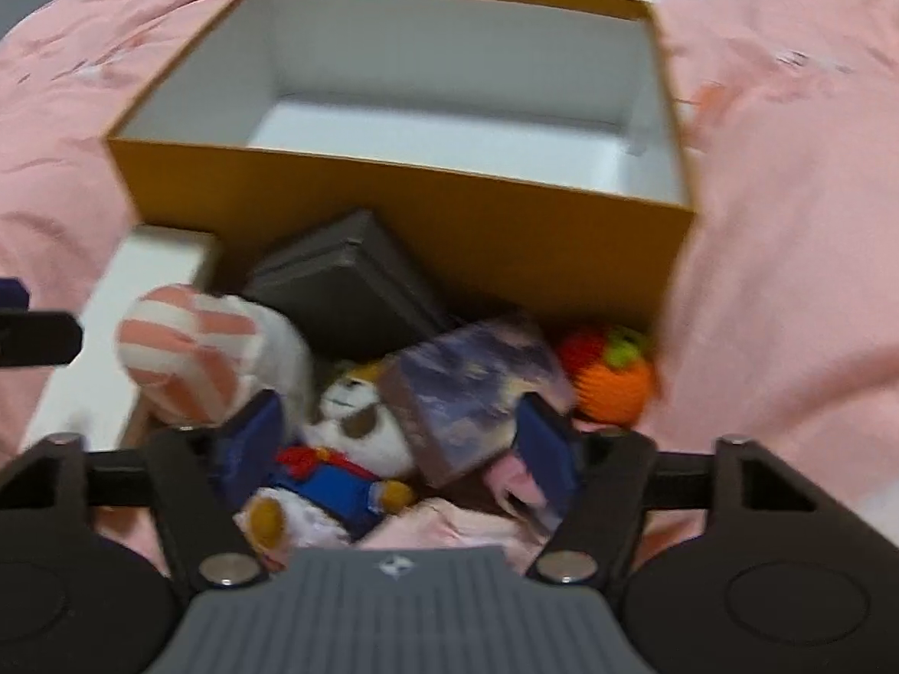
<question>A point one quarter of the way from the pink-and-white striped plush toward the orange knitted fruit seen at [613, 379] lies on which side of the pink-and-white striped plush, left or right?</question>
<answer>right</answer>
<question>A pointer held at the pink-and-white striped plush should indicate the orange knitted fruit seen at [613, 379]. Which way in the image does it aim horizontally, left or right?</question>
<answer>right</answer>
